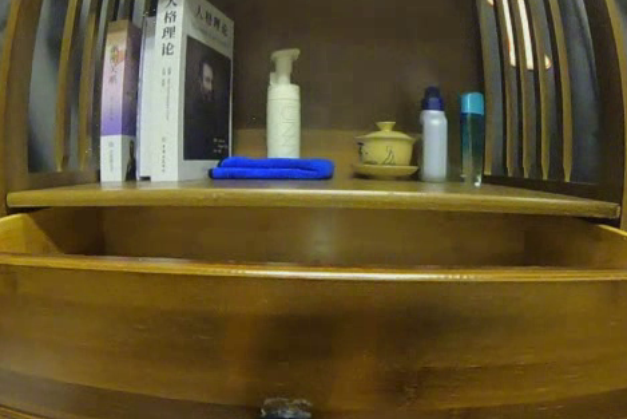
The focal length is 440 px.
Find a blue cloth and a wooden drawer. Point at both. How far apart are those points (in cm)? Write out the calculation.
Blue cloth: pixel (234, 166), depth ≈ 51.9 cm
Wooden drawer: pixel (519, 347), depth ≈ 14.3 cm
Difference across the image ≈ 22.0 cm
Depth difference = 51.9 − 14.3 = 37.6 cm
Straight-line distance = √(difference across the image² + depth difference²) = √(22.0² + 37.6²) = 43.6 cm
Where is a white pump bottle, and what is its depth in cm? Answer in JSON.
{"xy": [282, 93], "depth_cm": 52.8}
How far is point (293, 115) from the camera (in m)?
0.54
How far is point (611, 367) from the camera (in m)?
0.14
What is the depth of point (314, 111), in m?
0.64
